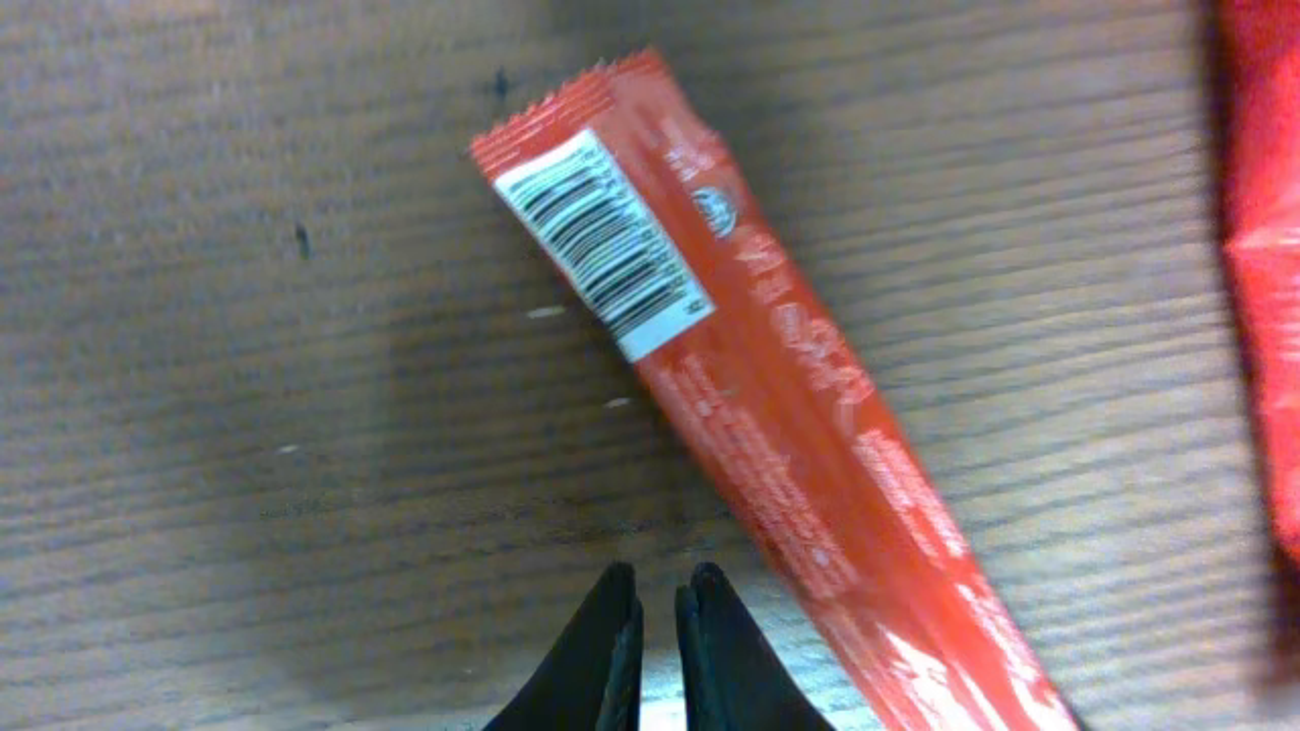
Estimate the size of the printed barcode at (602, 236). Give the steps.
Actual size ~ 3.0 cm
Edges: (542, 157), (675, 334)
Apparent size = sqrt((675 - 542)**2 + (334 - 157)**2) = 221 px
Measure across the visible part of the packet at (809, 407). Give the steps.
Actual size ~ 2.7 cm
Edges: (713, 478), (862, 369)
Apparent size = sqrt((862 - 713)**2 + (478 - 369)**2) = 185 px
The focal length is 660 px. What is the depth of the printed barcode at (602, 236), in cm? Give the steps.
Distance from the camera = focal length * actual size / apparent size = 660 * 3.0 / 221 = 9.0 cm
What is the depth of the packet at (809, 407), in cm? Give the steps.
Distance from the camera = focal length * actual size / apparent size = 660 * 2.7 / 185 = 9.6 cm
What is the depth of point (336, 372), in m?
0.100
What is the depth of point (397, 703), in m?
0.102
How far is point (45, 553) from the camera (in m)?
0.098
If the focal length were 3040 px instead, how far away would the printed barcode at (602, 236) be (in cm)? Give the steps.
Distance from the camera = focal length * actual size / apparent size = 3040 * 3.0 / 221 = 41.3 cm
